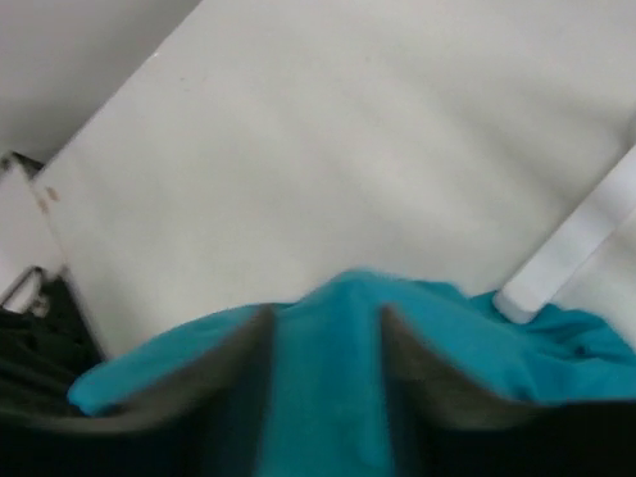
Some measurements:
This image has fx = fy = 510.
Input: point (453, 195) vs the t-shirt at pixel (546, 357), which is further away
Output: point (453, 195)
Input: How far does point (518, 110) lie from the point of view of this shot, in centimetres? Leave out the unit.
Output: 42.1
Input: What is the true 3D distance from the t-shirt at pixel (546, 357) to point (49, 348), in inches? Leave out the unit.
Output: 17.6
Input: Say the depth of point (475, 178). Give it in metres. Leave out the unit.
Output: 0.421
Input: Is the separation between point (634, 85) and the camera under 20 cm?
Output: no
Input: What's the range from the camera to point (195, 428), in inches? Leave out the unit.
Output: 2.9
